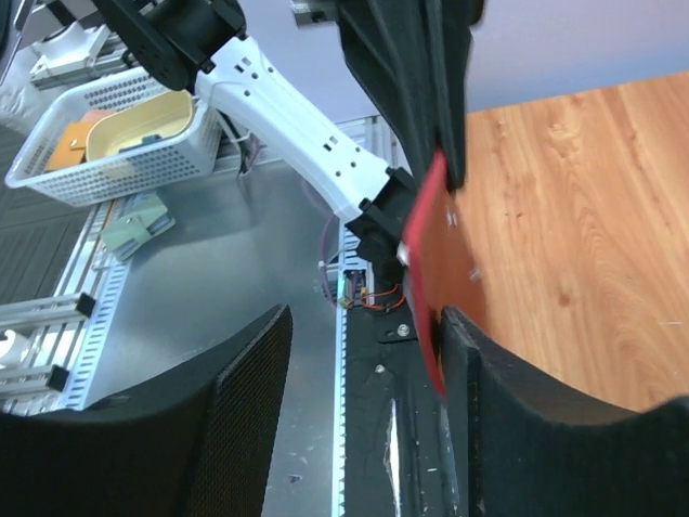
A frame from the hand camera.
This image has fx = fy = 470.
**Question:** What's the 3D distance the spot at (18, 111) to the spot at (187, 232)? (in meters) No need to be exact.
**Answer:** 0.80 m

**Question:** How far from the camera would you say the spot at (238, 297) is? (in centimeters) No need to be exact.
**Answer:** 64 cm

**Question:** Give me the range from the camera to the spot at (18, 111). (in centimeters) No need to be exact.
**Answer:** 122 cm

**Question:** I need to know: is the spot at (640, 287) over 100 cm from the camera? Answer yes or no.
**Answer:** no

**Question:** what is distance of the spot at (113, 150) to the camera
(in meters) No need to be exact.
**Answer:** 0.80 m

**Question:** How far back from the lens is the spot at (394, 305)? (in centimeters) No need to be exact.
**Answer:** 55 cm

